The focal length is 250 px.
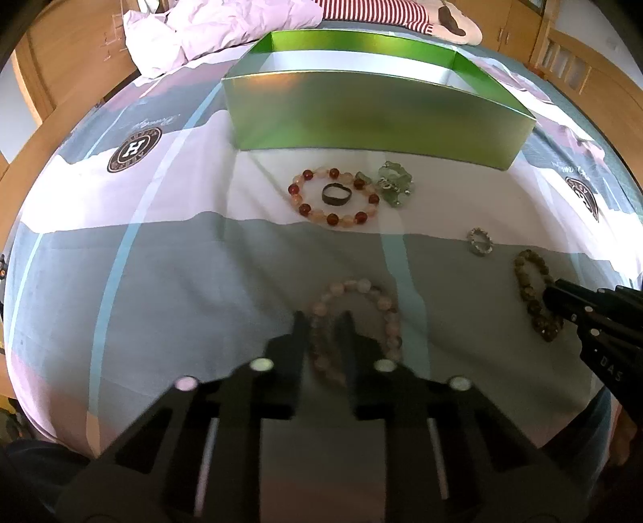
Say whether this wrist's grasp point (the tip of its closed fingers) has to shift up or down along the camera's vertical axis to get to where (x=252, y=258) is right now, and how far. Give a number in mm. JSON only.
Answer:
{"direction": "up", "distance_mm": 34}

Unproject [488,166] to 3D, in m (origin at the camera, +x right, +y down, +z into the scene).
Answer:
(0.169, -0.090, 0.196)

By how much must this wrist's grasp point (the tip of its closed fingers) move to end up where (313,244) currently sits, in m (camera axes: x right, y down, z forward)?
(-0.005, -0.042, 0.020)

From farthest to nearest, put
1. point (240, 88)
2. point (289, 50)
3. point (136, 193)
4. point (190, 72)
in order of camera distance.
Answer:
point (190, 72) > point (289, 50) > point (136, 193) > point (240, 88)

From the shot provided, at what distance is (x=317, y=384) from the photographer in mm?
112

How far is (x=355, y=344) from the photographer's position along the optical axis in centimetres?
8.9

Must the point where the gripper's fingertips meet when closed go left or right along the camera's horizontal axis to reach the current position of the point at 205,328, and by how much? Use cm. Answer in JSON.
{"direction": "left", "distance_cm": 6.5}

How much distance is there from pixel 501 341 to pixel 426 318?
0.190 ft

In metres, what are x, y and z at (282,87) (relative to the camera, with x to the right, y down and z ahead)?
(-0.028, -0.119, 0.143)

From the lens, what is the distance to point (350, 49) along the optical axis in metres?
0.251

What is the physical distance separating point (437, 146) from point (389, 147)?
44 millimetres

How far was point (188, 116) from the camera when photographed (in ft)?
0.771

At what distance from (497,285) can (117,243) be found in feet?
0.945

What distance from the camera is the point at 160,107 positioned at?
26.1 centimetres

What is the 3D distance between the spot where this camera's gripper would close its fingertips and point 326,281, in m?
0.022

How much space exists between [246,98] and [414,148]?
0.144 metres

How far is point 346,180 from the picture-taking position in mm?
176

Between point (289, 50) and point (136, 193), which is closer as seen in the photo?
point (136, 193)

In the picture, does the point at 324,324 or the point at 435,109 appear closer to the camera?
the point at 324,324

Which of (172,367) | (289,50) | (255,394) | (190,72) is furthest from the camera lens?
(190,72)

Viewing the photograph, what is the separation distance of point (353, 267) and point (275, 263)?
0.045 metres

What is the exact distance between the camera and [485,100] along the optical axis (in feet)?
0.443

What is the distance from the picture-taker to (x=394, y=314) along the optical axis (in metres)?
0.130

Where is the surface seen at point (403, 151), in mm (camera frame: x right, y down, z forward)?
(71, -91, 195)

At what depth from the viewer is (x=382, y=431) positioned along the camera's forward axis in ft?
0.326

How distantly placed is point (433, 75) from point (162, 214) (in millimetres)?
394
